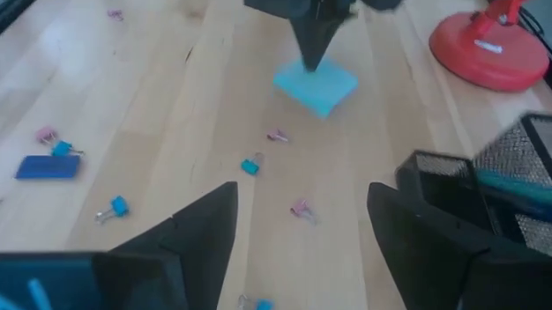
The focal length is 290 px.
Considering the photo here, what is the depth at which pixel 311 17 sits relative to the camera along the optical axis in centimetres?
28.3

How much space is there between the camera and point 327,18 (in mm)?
290

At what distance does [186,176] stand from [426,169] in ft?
0.735

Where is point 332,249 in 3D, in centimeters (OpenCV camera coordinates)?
(4.7, 7.9, 23.8)

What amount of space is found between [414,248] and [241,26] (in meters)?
0.391

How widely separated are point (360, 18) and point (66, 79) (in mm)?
405

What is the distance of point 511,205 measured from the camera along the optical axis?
0.725ft

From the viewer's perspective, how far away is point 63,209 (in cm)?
23.1

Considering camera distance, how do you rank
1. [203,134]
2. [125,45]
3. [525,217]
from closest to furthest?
[525,217]
[203,134]
[125,45]

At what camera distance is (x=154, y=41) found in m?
0.363

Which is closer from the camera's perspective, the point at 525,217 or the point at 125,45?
the point at 525,217

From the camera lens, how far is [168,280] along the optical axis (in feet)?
0.206

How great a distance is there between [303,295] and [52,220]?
206 mm

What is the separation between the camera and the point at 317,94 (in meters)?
0.329

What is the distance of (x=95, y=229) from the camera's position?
22.5cm

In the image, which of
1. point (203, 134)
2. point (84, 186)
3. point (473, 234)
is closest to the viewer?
point (473, 234)

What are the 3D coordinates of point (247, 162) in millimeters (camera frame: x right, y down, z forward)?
(-27, 7, 273)

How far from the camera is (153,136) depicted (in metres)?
0.281

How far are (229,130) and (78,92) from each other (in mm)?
170

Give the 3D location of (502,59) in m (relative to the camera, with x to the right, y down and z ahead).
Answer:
(0.295, -0.125, 0.372)

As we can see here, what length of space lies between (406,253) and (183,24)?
407 mm

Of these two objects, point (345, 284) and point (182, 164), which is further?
point (182, 164)

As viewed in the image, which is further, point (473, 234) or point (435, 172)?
point (435, 172)
